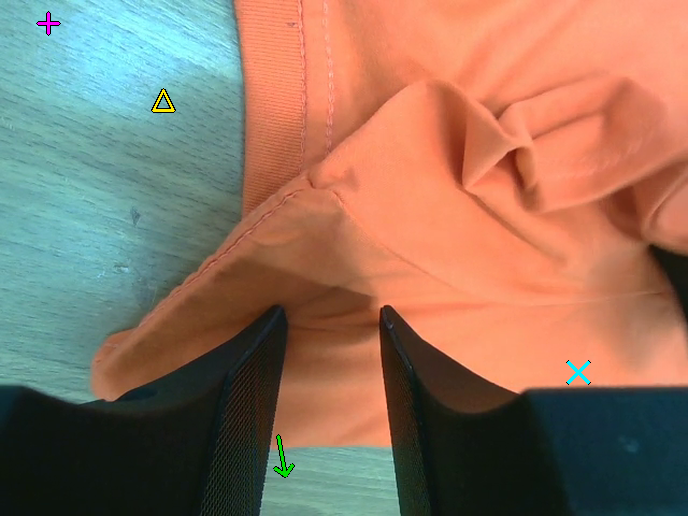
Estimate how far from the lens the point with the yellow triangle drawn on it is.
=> roughly 12.2 cm
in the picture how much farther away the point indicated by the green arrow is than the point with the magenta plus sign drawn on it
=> roughly 7.0 cm
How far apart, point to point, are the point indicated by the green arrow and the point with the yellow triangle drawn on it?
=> roughly 15.1 cm
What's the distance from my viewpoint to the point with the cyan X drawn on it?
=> roughly 22.4 cm
